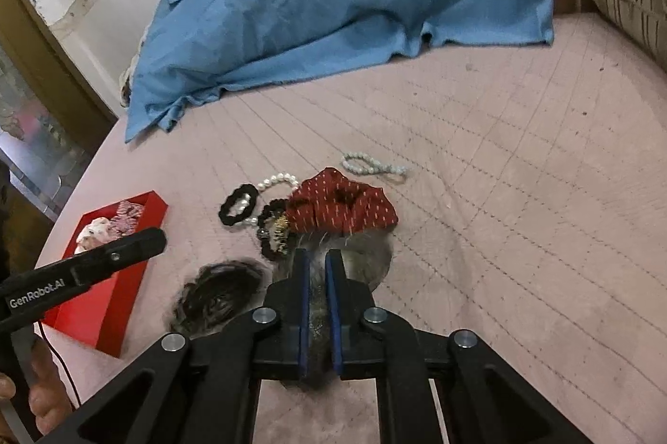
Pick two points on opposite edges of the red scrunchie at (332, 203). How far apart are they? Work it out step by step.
True size ≈ 8.7 cm
Edges: (288, 199), (389, 201)
Size in the image = √((389 - 288)² + (201 - 199)²) = 101 px
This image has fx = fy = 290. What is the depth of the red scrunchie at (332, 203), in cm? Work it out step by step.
Distance from the camera = focal length · true size / size in the image = 290 · 8.7 / 101 = 25.0 cm
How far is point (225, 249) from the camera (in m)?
0.29
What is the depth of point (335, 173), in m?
0.27
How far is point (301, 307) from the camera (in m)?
0.08
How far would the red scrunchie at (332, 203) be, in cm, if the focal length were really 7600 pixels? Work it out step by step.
Distance from the camera = focal length · true size / size in the image = 7600 · 8.7 / 101 = 654.7 cm
